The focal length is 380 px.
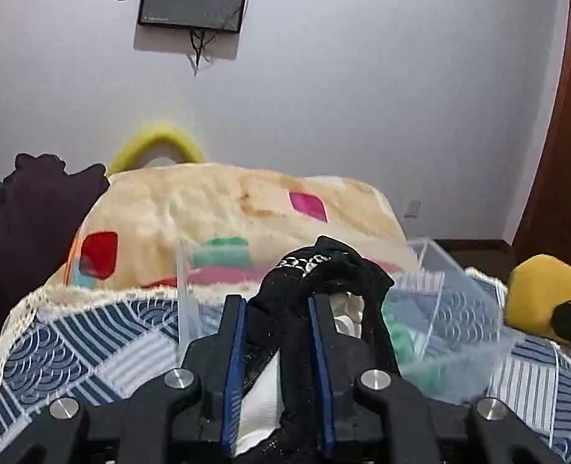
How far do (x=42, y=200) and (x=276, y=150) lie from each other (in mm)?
1131

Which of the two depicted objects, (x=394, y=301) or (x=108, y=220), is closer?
(x=394, y=301)

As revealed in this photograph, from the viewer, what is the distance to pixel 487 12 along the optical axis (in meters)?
1.542

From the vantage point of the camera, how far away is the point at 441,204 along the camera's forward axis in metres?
2.016

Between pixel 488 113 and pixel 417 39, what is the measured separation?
24.74 inches

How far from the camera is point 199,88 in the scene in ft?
4.666

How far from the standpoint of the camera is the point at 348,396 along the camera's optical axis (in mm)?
77

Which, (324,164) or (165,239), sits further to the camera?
(324,164)

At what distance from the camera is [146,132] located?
1439mm

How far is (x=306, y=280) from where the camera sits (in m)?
0.135

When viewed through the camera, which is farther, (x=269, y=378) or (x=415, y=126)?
(x=415, y=126)

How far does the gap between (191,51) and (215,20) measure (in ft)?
0.551

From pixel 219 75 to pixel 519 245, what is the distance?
206.3cm

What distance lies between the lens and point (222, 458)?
2.70 inches

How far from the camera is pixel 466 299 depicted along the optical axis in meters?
0.320

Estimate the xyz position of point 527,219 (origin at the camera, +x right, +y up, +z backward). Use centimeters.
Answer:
(155.3, 5.9, -208.6)

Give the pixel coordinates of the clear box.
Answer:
(453, 306)

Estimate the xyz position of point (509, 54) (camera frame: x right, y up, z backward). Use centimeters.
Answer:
(125.6, 96.8, -168.5)
